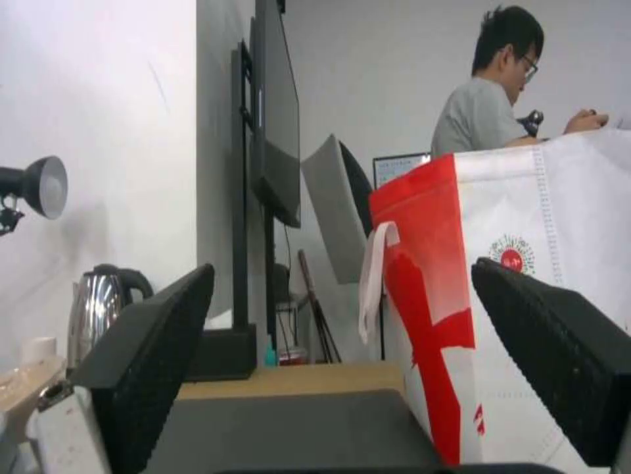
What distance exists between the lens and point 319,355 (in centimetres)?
281.8

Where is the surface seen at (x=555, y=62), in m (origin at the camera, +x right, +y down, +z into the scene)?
(2.092, -1.159, 2.756)

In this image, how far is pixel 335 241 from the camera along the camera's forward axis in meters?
2.09

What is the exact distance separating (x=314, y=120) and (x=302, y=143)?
202 mm

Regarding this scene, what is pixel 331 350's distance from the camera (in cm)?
278.5

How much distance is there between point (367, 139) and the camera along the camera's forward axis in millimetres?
2976

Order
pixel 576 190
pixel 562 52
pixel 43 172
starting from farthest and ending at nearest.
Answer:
pixel 562 52 > pixel 43 172 > pixel 576 190

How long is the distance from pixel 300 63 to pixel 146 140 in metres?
2.48

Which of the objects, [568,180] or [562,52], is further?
[562,52]

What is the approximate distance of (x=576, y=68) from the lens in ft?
8.95

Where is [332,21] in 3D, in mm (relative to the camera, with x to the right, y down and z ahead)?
(155, -1615, 3136)

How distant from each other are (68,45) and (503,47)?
1477 mm

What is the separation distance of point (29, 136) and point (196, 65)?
554 millimetres

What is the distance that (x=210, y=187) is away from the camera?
41.11 inches

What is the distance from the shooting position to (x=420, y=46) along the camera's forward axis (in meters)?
2.95

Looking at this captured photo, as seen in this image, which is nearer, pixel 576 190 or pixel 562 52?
pixel 576 190

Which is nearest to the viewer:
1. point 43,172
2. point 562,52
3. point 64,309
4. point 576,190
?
point 576,190

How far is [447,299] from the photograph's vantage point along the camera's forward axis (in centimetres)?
33.1

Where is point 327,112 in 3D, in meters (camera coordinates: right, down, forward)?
(0.100, -0.918, 3.078)

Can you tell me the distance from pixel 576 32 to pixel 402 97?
5.010 feet

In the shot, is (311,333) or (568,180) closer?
(568,180)

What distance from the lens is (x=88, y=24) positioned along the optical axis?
0.99 meters

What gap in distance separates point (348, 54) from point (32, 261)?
9.143 ft
